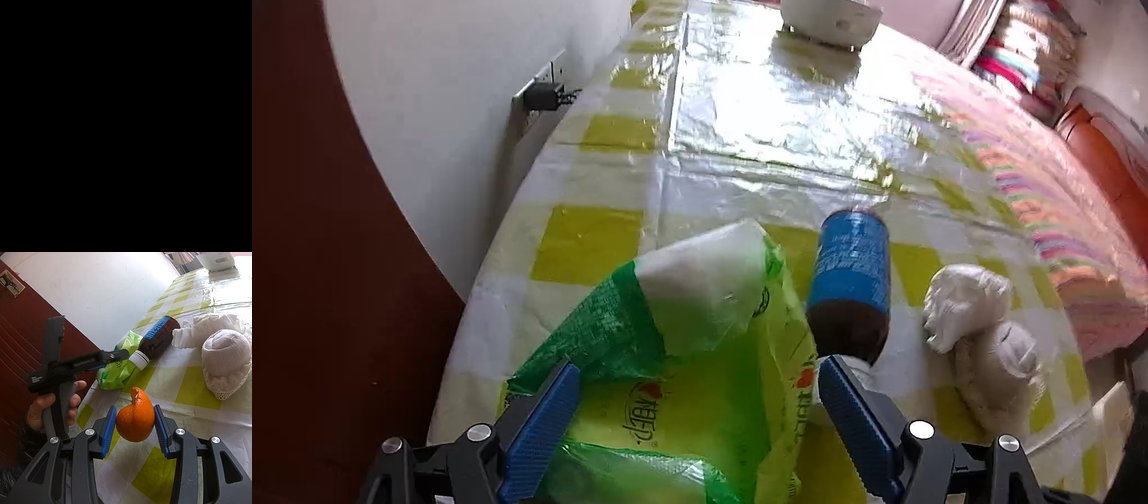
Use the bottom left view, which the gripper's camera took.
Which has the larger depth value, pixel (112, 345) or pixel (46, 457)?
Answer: Pixel (112, 345).
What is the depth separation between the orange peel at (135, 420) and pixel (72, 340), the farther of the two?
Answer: 9.2 in.
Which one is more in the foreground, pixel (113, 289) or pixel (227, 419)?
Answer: Pixel (227, 419).
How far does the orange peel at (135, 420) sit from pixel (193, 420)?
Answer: 2.4 in.
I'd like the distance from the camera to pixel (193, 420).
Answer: 4.1 in.
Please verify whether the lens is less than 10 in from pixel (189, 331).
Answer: Yes.
